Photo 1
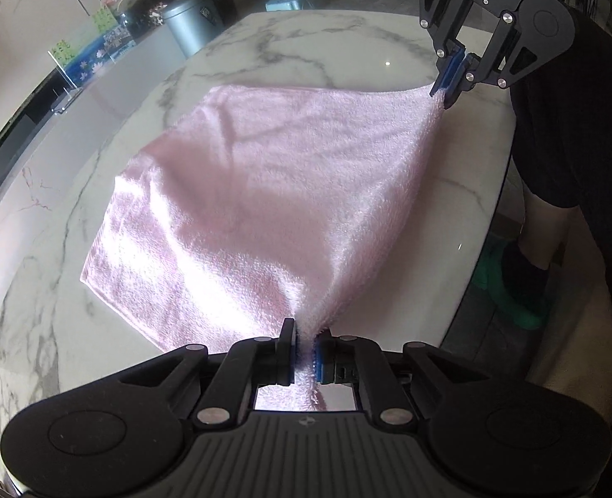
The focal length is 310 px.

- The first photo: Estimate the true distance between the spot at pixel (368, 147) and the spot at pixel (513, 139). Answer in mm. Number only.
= 159
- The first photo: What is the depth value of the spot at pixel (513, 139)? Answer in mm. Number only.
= 252
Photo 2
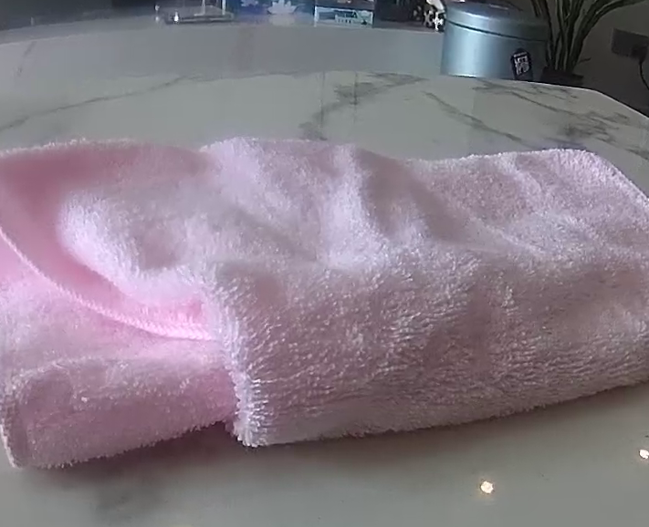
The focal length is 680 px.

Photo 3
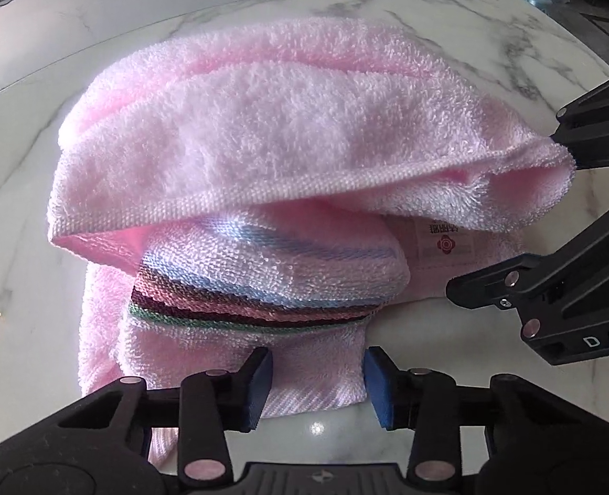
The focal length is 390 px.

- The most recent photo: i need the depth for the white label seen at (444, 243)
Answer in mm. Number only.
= 183
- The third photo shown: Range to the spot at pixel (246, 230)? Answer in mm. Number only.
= 120
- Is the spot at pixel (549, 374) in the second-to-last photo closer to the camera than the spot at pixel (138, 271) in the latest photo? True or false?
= False.
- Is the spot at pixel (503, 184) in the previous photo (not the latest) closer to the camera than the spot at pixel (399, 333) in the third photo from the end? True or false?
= False.
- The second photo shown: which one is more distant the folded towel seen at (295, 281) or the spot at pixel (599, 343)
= spot at pixel (599, 343)
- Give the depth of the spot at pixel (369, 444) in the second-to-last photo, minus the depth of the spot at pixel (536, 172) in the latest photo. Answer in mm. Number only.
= 53
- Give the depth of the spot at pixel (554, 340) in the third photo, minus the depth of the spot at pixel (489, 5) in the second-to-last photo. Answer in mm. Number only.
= -1437
